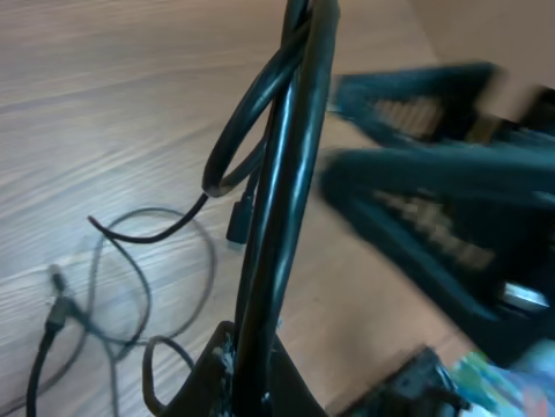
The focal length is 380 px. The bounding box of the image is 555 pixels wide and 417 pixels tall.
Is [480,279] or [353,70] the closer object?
[480,279]

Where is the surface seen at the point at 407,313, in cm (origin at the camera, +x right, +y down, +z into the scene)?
(22.8, 18.5, 67.9)

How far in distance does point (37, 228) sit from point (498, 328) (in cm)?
49.4

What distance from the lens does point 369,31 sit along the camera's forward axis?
0.823 meters

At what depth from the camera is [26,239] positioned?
0.437 metres

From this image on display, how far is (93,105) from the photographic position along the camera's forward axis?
51.3 centimetres

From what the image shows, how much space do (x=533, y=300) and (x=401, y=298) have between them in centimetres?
61.4

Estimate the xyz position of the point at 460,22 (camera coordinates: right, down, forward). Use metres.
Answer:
(0.400, -0.407, 0.846)

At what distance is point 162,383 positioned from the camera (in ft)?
1.539

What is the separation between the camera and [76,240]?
1.518 feet

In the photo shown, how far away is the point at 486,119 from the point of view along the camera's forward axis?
19.4cm

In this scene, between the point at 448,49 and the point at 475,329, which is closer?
the point at 475,329

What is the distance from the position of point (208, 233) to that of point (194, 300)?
9.7 cm

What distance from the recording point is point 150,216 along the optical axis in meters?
0.514

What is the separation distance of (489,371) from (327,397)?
78.6 centimetres

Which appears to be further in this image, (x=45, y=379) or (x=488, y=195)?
(x=45, y=379)

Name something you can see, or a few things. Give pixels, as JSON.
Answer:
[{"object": "cables", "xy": [279, 198]}]

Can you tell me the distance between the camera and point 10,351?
0.404 meters
